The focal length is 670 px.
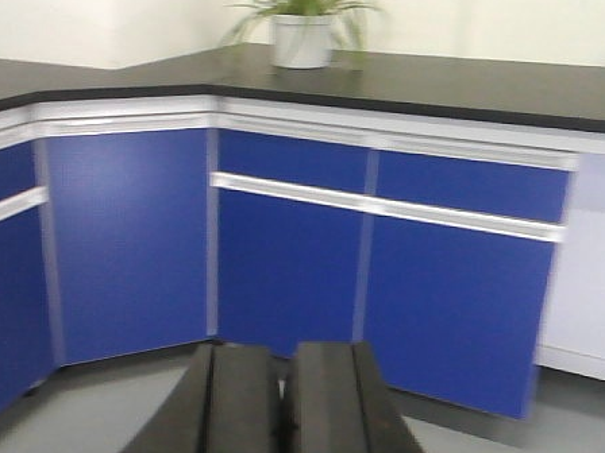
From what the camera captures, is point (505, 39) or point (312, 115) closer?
point (312, 115)

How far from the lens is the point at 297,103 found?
4.667 feet

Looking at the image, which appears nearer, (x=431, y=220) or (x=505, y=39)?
(x=431, y=220)

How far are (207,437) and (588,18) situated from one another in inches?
76.88

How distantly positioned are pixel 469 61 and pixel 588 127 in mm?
711

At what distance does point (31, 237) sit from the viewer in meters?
1.451

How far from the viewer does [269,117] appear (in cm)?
148.3

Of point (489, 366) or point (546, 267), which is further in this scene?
point (489, 366)

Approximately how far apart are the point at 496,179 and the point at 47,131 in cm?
92.9

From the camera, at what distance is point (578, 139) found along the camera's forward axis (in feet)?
4.035

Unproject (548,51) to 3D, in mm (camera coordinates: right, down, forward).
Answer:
(673, -479, 1857)

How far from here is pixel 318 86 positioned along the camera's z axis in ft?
4.836

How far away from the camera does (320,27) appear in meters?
1.647

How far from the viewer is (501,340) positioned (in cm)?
143.0

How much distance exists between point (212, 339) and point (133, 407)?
26.4 centimetres

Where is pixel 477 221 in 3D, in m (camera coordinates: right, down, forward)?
(0.355, -0.009, 1.370)

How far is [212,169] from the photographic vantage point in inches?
62.16
